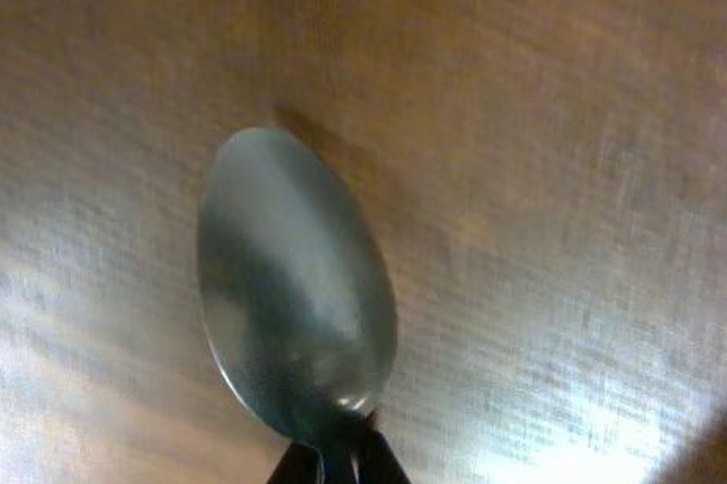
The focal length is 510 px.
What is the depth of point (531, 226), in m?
0.077
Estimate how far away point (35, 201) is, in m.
0.081
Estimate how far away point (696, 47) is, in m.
0.065
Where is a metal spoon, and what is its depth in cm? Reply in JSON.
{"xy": [296, 287], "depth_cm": 8.1}
